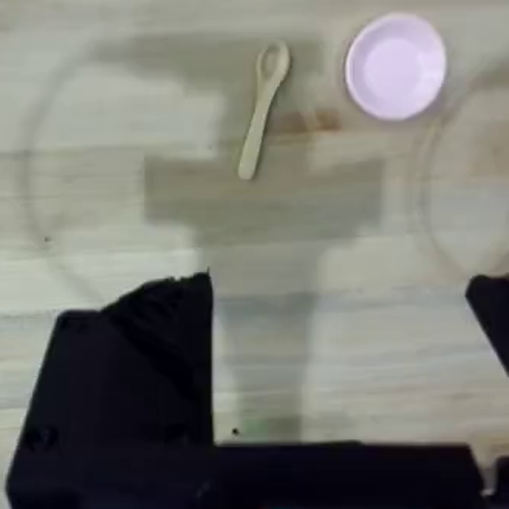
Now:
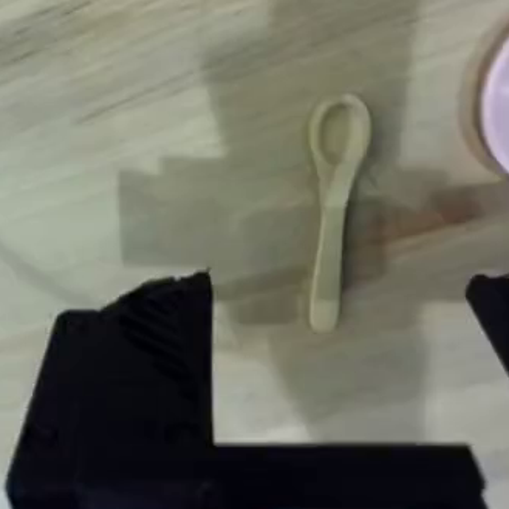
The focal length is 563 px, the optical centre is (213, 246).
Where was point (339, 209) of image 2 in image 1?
[265, 107]
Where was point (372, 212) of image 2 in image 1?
[282, 112]
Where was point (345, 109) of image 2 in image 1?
[277, 48]
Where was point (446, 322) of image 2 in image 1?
[315, 191]
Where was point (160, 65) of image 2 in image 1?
[185, 3]
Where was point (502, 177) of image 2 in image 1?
[354, 108]
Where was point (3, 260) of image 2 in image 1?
[66, 96]
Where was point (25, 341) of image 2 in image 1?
[63, 152]
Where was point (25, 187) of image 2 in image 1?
[92, 54]
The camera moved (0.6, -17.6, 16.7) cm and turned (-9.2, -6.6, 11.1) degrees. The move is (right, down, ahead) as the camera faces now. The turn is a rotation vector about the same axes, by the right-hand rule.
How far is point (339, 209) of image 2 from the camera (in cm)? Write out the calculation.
In image 1: (265, 107)
Lens distortion: small
Without the rotation = (265, 107) rotated by (9.2, 6.6, -11.1) degrees = (297, -11)
Parallax in y = -11 - 209 = -220 px
Pixels from centre = -11 - 246 = -257 px
Depth = (focal length * move down - pixels from centre * move ahead) / parallax = (563 * (-17.6) - (-257) * 16.7) / (-220) = (-9908.8 - (-4291.9)) / (-220) = -5616.9 / (-220) = 25.5 cm
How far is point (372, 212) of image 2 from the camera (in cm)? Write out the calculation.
In image 1: (282, 112)
Lens distortion: small
Without the rotation = (282, 112) rotated by (9.2, 6.6, -11.1) degrees = (316, -10)
Parallax in y = -10 - 212 = -222 px
Pixels from centre = -10 - 246 = -256 px
Depth = (focal length * move down - pixels from centre * move ahead) / parallax = (563 * (-17.6) - (-256) * 16.7) / (-222) = (-9908.8 - (-4275.2)) / (-222) = -5633.6 / (-222) = 25.4 cm
